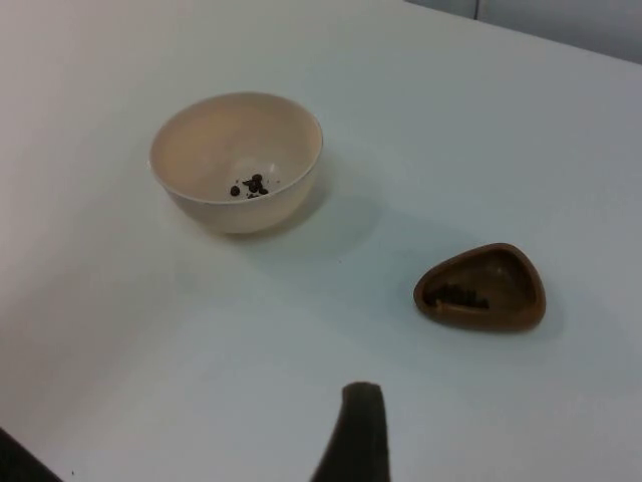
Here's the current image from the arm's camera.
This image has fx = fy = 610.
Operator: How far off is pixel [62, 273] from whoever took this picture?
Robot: 52.2 cm
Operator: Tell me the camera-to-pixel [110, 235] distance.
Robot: 54.9 cm
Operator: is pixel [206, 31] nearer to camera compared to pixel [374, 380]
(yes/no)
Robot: No
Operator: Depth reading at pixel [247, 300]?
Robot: 49.0 cm
